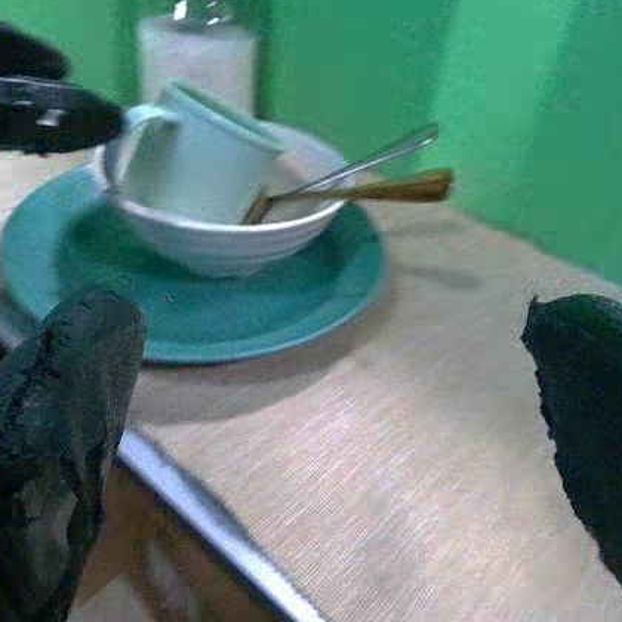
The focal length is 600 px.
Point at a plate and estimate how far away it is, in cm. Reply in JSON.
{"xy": [67, 242], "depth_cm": 36.4}
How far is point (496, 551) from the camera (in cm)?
24.6
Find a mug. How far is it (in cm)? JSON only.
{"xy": [202, 159], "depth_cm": 31.9}
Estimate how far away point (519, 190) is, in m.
0.435
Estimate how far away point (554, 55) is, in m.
0.383
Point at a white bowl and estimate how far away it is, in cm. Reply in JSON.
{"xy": [209, 249], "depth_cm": 30.2}
